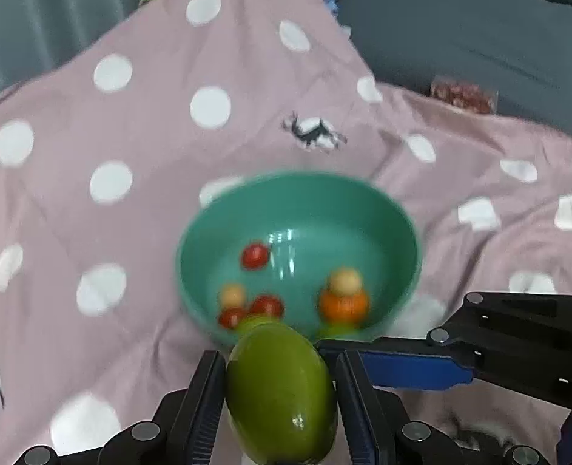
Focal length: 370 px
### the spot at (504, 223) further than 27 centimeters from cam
yes

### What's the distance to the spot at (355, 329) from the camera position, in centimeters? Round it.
30

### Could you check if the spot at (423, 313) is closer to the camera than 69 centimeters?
yes

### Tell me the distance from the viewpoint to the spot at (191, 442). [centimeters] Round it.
7

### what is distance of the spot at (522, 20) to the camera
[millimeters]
547

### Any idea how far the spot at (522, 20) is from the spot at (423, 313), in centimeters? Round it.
65

